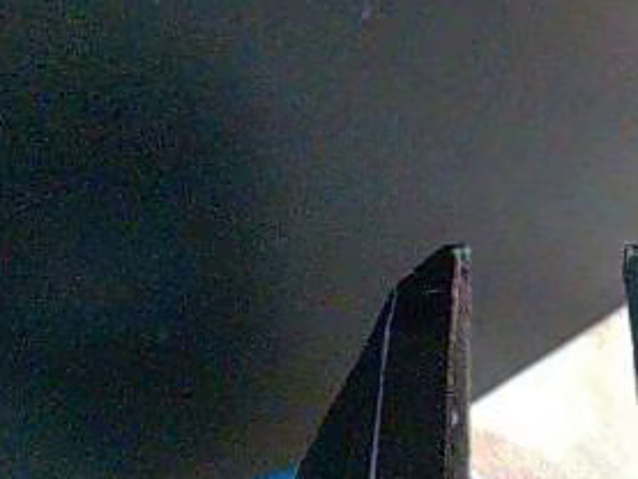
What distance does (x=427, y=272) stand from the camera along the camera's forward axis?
0.103 meters

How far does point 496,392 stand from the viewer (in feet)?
2.756

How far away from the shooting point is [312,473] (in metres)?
0.079

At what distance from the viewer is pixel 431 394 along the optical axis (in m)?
0.082

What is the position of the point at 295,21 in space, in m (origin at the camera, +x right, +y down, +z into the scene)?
(-0.010, -0.096, 0.413)

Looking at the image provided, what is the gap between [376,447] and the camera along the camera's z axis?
79 mm

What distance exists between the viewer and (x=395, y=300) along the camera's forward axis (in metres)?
0.097

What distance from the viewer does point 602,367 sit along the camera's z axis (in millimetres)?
847

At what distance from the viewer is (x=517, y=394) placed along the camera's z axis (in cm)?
83.8

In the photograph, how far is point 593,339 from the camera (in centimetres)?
86.6
